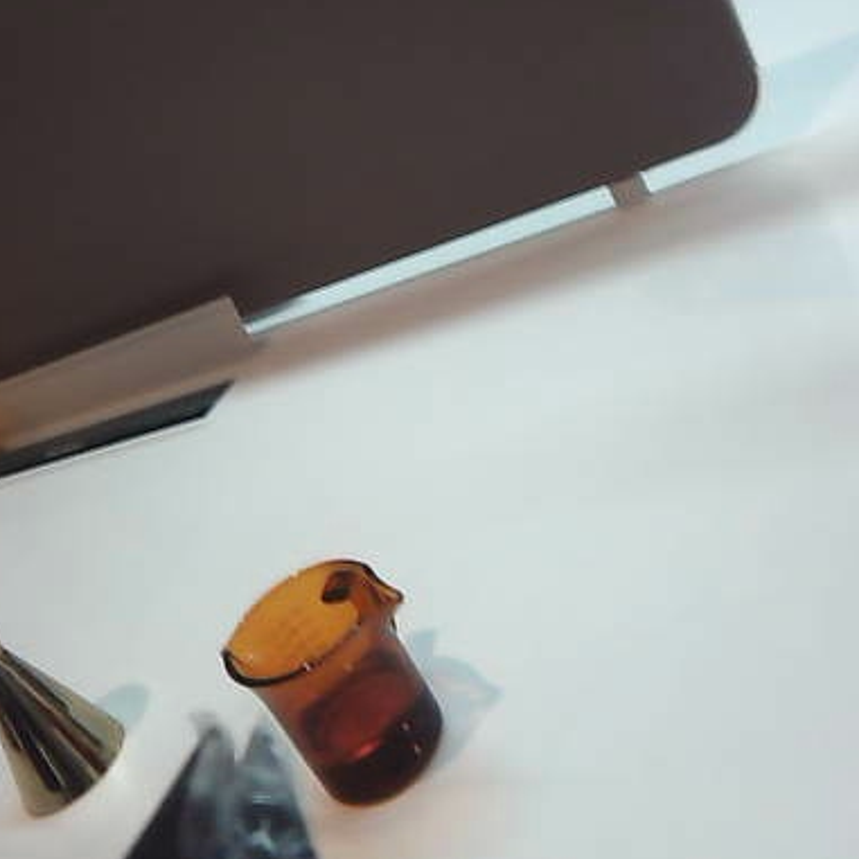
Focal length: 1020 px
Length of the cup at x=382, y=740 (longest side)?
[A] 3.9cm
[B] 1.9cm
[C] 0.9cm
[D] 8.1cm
D
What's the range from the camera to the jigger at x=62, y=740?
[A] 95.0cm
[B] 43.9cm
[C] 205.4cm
B
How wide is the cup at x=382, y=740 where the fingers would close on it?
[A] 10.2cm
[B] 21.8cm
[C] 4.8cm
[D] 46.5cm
C
